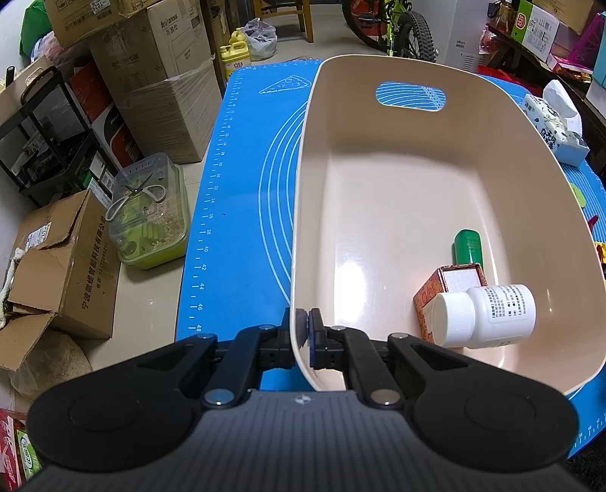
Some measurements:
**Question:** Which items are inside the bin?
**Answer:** A white bottle, a small reddish box and a green object.

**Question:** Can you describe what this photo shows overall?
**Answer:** A dark gripper reaches toward a large cream-coloured bin that holds a white bottle, a small reddish box and a green item. The bin sits on a blue mat with white markings. Around it is a cluttered room with cardboard boxes, a bicycle and other household things.

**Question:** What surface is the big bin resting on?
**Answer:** It is resting on a blue mat printed with white lines and numbers.

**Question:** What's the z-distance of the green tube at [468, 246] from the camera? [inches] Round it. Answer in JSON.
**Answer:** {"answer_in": 9}

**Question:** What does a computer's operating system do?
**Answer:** It manages the computer's hardware and lets other programs run on it.

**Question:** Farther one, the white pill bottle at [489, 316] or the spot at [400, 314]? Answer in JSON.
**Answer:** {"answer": "spot at [400, 314]"}

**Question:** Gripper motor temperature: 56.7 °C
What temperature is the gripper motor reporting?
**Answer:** The gripper motor is reporting 56.7 °C.

